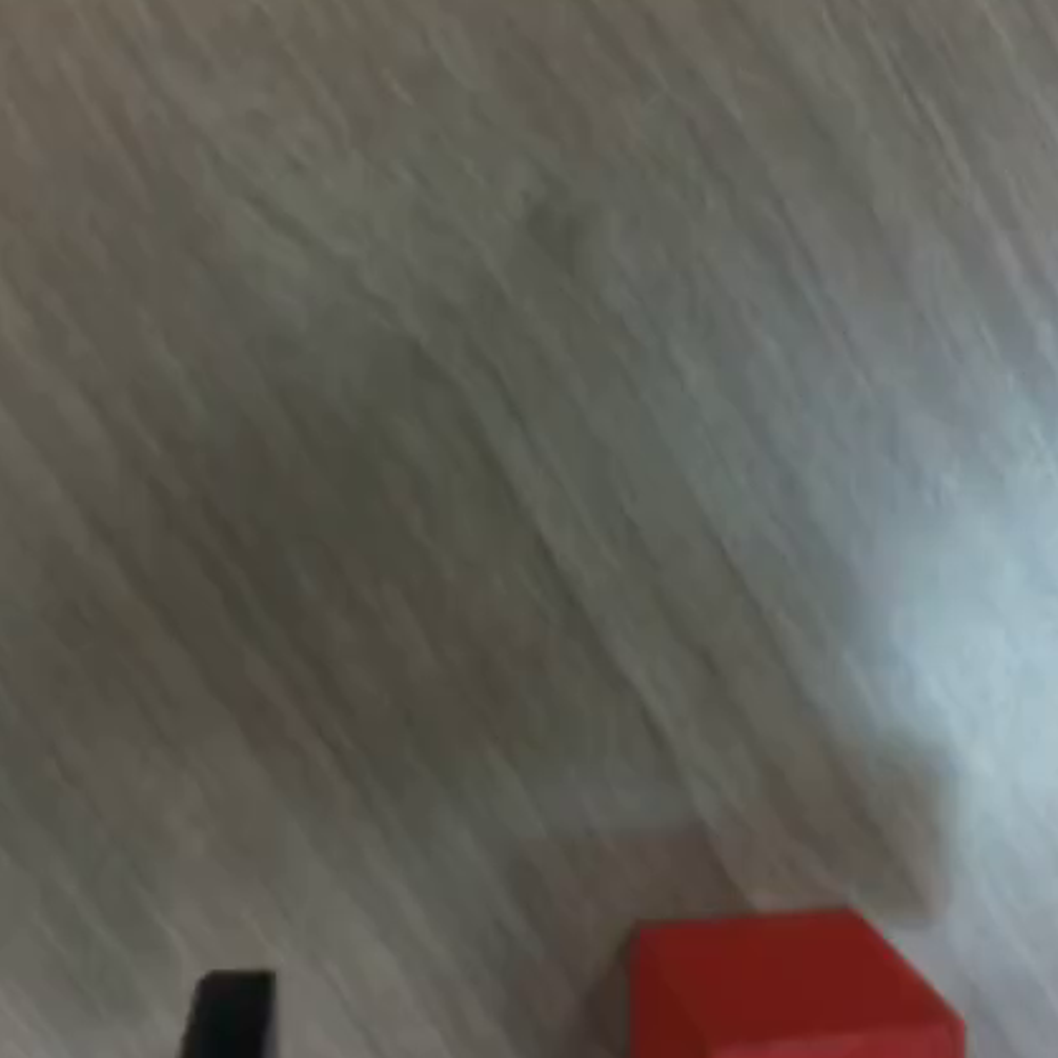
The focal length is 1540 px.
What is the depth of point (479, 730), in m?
0.162
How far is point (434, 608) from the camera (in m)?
0.159
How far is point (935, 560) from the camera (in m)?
0.165
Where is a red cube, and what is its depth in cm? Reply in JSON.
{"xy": [798, 993], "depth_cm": 15.3}
